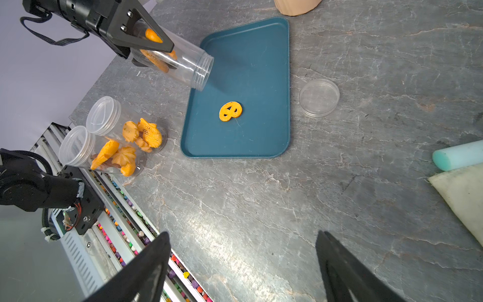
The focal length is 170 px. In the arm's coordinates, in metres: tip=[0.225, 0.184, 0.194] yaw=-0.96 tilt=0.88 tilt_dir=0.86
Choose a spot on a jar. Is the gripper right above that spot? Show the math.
Jar: at (81, 146)
Spot straight below the gripper: (278, 229)
Offset right in the image ≈ -0.295 m
Offset up in the image ≈ 0.112 m
Image right, in the arm's axes = (cos(yaw), sin(yaw)) = (cos(-0.96), sin(-0.96)) = (0.574, -0.819)
Image up, in the arm's axes = (-sin(yaw), cos(yaw)) = (0.819, 0.574)
Move = offset right · image right + offset up · image up = -0.295 · (0.574, -0.819) + 0.112 · (0.819, 0.574) = (-0.078, 0.306) m
Goal = tip + move = (0.225, 0.184) + (-0.078, 0.306) = (0.147, 0.490) m
Distance to move = √((-0.078)² + 0.306²) = 0.316 m
Lined up (within 0.02 m)? 0.316 ≥ 0.02, so no
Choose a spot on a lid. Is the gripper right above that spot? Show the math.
Lid: at (319, 96)
Spot straight below the gripper: (278, 229)
Offset right in the image ≈ 0.087 m
Offset up in the image ≈ 0.205 m
Image right, in the arm's axes = (cos(yaw), sin(yaw)) = (cos(-0.96), sin(-0.96)) = (0.574, -0.819)
Image up, in the arm's axes = (-sin(yaw), cos(yaw)) = (0.819, 0.574)
Move = offset right · image right + offset up · image up = 0.087 · (0.574, -0.819) + 0.205 · (0.819, 0.574) = (0.218, 0.046) m
Goal = tip + move = (0.225, 0.184) + (0.218, 0.046) = (0.443, 0.230) m
Distance to move = √(0.218² + 0.046²) = 0.223 m
Lined up (within 0.02 m)? 0.223 ≥ 0.02, so no
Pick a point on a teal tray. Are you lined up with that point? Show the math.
Teal tray: at (249, 79)
Spot straight below the gripper: (278, 229)
Offset right in the image ≈ -0.042 m
Offset up in the image ≈ 0.273 m
Image right, in the arm's axes = (cos(yaw), sin(yaw)) = (cos(-0.96), sin(-0.96)) = (0.574, -0.819)
Image up, in the arm's axes = (-sin(yaw), cos(yaw)) = (0.819, 0.574)
Move = offset right · image right + offset up · image up = -0.042 · (0.574, -0.819) + 0.273 · (0.819, 0.574) = (0.199, 0.191) m
Goal = tip + move = (0.225, 0.184) + (0.199, 0.191) = (0.424, 0.375) m
Distance to move = √(0.199² + 0.191²) = 0.276 m
Lined up (within 0.02 m)? 0.276 ≥ 0.02, so no
